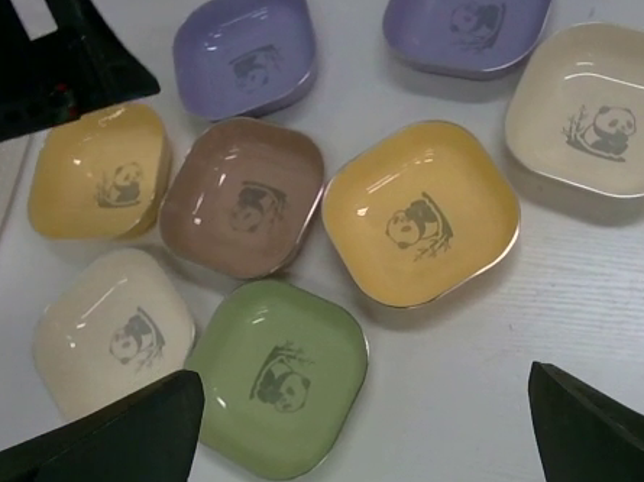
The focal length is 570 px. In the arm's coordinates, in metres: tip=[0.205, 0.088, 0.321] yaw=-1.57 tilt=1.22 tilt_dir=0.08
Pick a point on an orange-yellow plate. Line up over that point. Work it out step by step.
Orange-yellow plate: pixel (421, 210)
Going straight down, the gripper lands at: (474, 457)
Offset right in the picture ≈ -0.031 m
Offset up in the picture ≈ 0.203 m
Picture right, in the arm's axes = (cos(yaw), sin(yaw)) = (cos(-1.57), sin(-1.57)) = (0.001, -1.000)
Picture up, in the arm's axes = (-sin(yaw), cos(yaw)) = (1.000, 0.001)
Move = offset right × picture right + offset up × picture up = -0.031 × (0.001, -1.000) + 0.203 × (1.000, 0.001) = (0.203, 0.031) m
Target = tip + move = (0.205, 0.088) + (0.203, 0.031) = (0.408, 0.119) m
Length of the move = √(0.203² + 0.031²) = 0.205 m
Lined up already (within 0.02 m)? 0.205 ≥ 0.02, so no
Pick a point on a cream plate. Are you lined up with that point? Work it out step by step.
Cream plate: pixel (611, 104)
Going straight down, the gripper lands at: (474, 457)
Offset right in the picture ≈ 0.132 m
Offset up in the picture ≈ 0.276 m
Picture right, in the arm's axes = (cos(yaw), sin(yaw)) = (cos(-1.57), sin(-1.57)) = (0.001, -1.000)
Picture up, in the arm's axes = (-sin(yaw), cos(yaw)) = (1.000, 0.001)
Move = offset right × picture right + offset up × picture up = 0.132 × (0.001, -1.000) + 0.276 × (1.000, 0.001) = (0.276, -0.132) m
Target = tip + move = (0.205, 0.088) + (0.276, -0.132) = (0.481, -0.044) m
Length of the move = √(0.276² + (-0.132)²) = 0.306 m
Lined up (within 0.02 m)? 0.306 ≥ 0.02, so no
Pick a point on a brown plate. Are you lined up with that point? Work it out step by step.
Brown plate: pixel (245, 193)
Going straight down, the gripper lands at: (474, 457)
Offset right in the picture ≈ -0.195 m
Offset up in the picture ≈ 0.243 m
Picture right, in the arm's axes = (cos(yaw), sin(yaw)) = (cos(-1.57), sin(-1.57)) = (0.001, -1.000)
Picture up, in the arm's axes = (-sin(yaw), cos(yaw)) = (1.000, 0.001)
Move = offset right × picture right + offset up × picture up = -0.195 × (0.001, -1.000) + 0.243 × (1.000, 0.001) = (0.243, 0.195) m
Target = tip + move = (0.205, 0.088) + (0.243, 0.195) = (0.448, 0.283) m
Length of the move = √(0.243² + 0.195²) = 0.312 m
Lined up (within 0.02 m)? 0.312 ≥ 0.02, so no
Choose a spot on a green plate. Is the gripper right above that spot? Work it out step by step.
Green plate: pixel (281, 359)
Going straight down, the gripper lands at: (474, 457)
Offset right in the picture ≈ -0.154 m
Offset up in the picture ≈ 0.083 m
Picture right, in the arm's axes = (cos(yaw), sin(yaw)) = (cos(-1.57), sin(-1.57)) = (0.001, -1.000)
Picture up, in the arm's axes = (-sin(yaw), cos(yaw)) = (1.000, 0.001)
Move = offset right × picture right + offset up × picture up = -0.154 × (0.001, -1.000) + 0.083 × (1.000, 0.001) = (0.083, 0.154) m
Target = tip + move = (0.205, 0.088) + (0.083, 0.154) = (0.288, 0.242) m
Length of the move = √(0.083² + 0.154²) = 0.175 m
Lined up (within 0.02 m)? 0.175 ≥ 0.02, so no
